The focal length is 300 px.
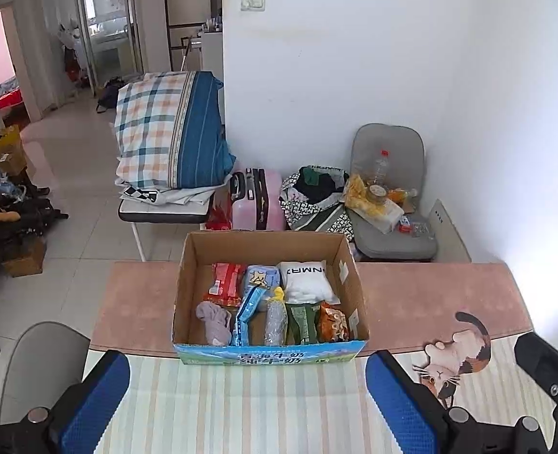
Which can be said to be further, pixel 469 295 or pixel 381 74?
pixel 381 74

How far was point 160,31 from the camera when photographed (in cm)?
307.1

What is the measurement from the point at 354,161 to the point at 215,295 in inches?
39.35

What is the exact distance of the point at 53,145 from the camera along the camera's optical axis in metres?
2.672

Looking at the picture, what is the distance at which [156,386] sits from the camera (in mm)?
459

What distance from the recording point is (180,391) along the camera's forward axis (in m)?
0.459

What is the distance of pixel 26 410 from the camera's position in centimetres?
29.1

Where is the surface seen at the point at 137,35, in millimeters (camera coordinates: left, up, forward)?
(1825, 2767, 3166)

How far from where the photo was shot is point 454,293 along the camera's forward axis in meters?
0.691

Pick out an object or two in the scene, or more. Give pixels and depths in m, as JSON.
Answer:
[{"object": "grey cloth", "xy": [214, 319], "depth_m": 0.524}, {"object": "white pillow", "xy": [307, 281], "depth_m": 0.585}, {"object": "cardboard box", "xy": [268, 247], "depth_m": 0.648}]

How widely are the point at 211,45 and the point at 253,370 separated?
2.296 meters

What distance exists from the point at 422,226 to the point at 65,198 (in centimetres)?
250.8

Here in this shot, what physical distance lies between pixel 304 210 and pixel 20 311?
172.8cm

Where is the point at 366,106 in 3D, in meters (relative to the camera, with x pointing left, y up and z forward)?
(-0.390, 0.538, 1.202)

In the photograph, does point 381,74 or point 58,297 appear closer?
point 381,74

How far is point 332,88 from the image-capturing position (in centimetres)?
114.8

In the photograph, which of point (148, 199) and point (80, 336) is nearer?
point (80, 336)

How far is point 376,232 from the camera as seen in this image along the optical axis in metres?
1.238
